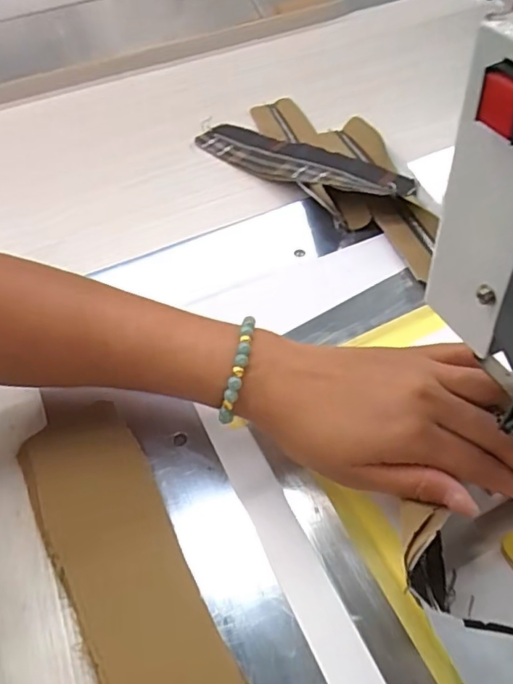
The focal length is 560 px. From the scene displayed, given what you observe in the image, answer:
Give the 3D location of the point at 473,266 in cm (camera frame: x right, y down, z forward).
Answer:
(8.5, -2.9, 21.5)

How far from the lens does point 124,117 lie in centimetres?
67.7

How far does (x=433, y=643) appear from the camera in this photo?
0.914ft

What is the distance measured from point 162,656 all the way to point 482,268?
23.2 centimetres

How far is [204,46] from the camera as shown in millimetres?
734

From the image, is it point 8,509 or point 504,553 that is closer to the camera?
point 504,553

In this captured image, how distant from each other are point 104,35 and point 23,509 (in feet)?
3.249

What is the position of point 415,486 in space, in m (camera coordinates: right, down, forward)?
(0.080, 0.072, 0.283)

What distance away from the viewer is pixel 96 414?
0.377m

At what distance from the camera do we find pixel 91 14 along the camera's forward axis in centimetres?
101.5

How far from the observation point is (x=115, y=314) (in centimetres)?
32.1

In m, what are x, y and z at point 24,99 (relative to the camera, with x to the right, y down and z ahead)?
(-0.284, -0.296, 0.681)

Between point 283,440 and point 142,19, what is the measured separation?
1.034 meters

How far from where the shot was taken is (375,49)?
716mm

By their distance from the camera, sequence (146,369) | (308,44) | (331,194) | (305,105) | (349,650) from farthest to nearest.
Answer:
(308,44) → (305,105) → (331,194) → (146,369) → (349,650)

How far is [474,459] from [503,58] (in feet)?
0.645

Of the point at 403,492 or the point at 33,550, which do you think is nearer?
the point at 403,492

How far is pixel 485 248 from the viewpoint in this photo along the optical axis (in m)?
0.204

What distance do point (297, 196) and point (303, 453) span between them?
291 millimetres

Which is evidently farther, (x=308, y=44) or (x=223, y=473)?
(x=308, y=44)

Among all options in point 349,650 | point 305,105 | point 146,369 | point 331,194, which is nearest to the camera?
point 349,650

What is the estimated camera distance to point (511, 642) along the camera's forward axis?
0.238 metres

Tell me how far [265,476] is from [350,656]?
102 millimetres
